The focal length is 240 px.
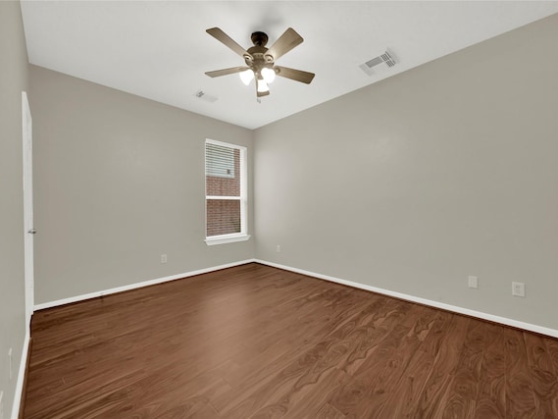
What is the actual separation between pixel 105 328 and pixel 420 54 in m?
4.19

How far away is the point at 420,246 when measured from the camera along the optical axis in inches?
107

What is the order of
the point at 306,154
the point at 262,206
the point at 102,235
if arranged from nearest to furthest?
the point at 102,235, the point at 306,154, the point at 262,206

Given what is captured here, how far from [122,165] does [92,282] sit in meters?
1.53

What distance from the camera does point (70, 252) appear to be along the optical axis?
3.02 meters

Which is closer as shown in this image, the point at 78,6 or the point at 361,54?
the point at 78,6

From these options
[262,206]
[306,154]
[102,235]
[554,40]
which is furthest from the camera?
[262,206]

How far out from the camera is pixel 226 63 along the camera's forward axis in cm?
272

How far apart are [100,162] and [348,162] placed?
10.7 ft

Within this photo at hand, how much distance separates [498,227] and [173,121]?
171 inches

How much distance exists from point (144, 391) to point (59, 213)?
2.43 m

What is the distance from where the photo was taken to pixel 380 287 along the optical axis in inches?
121

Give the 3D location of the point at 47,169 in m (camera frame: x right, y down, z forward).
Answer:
(-2.58, -0.45, 2.89)

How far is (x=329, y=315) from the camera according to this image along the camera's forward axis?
99.3 inches

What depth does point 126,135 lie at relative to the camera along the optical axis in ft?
11.3

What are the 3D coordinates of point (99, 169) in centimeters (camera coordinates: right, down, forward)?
(-226, -51, 323)

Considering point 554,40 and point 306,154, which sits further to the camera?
point 306,154

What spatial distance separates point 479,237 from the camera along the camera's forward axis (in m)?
2.31

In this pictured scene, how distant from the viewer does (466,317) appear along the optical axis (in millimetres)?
2353

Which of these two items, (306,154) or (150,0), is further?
(306,154)

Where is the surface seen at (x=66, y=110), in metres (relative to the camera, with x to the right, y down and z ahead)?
(-2.48, -1.16, 3.01)

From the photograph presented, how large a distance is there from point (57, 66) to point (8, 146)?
2151 mm

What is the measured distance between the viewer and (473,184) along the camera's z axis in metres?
2.34
